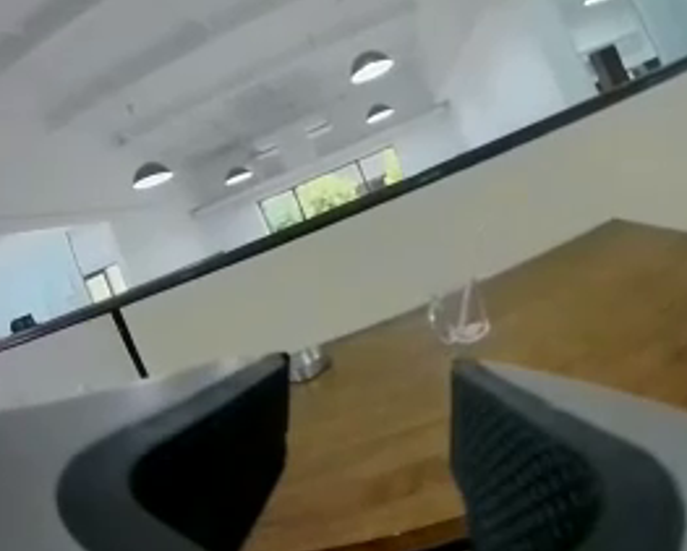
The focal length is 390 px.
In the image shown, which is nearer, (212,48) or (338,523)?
(338,523)

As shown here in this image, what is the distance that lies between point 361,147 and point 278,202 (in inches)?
69.04

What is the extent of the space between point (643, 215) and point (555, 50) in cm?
305.4

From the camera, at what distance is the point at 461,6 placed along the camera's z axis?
11.597ft

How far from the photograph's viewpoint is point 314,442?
0.58 meters

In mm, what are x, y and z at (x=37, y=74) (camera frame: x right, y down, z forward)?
(-3368, -1934, 3298)

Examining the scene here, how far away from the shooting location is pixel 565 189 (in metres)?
0.83

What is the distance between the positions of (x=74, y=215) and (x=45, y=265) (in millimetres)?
1261

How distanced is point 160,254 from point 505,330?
22.129ft

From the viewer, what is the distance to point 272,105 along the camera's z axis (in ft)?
19.83

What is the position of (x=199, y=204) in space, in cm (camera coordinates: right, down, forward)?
(-263.9, -120.3, 697.2)

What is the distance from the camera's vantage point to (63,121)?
418.3 centimetres

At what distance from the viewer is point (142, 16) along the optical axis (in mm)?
3206

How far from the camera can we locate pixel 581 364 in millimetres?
454

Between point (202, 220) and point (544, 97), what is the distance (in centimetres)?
600.5

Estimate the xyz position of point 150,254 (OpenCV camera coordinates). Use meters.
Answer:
(-3.216, -0.238, 6.349)

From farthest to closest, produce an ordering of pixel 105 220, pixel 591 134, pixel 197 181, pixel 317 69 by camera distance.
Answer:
1. pixel 197 181
2. pixel 105 220
3. pixel 317 69
4. pixel 591 134

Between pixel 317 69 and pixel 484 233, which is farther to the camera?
pixel 317 69

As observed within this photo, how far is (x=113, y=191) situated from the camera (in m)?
5.75

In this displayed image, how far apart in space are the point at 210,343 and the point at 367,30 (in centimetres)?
534.6

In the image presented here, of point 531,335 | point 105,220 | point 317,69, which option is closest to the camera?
point 531,335

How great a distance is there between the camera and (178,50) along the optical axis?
3837 millimetres

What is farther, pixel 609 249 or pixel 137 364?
pixel 137 364
